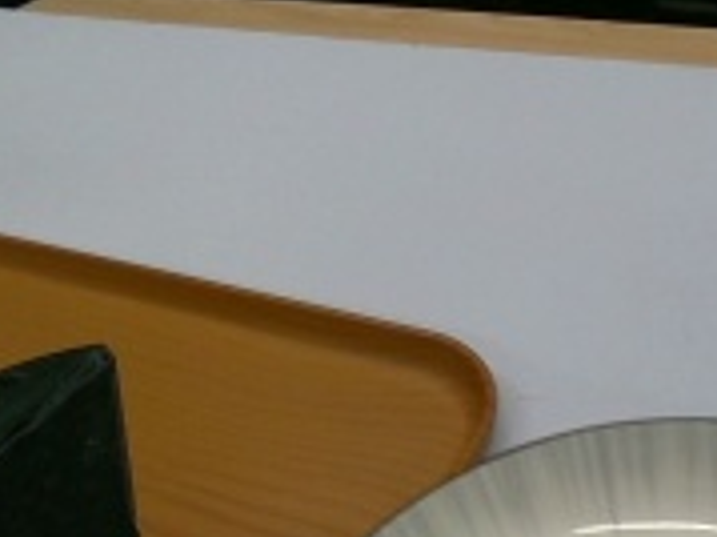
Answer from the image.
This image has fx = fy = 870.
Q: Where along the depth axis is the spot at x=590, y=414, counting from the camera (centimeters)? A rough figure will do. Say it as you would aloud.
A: Twenty-five centimetres
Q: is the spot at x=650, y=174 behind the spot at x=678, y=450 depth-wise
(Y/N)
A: Y
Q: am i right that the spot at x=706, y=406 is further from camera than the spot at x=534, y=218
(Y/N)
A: N
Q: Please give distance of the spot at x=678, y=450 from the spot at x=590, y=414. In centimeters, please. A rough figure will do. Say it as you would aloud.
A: Five centimetres
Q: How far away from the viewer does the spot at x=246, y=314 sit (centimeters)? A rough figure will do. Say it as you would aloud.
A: Thirty-one centimetres
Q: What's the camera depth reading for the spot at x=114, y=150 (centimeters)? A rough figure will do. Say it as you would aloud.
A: Forty-six centimetres
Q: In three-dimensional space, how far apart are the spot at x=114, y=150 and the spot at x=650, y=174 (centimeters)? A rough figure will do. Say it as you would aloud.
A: Twenty-six centimetres
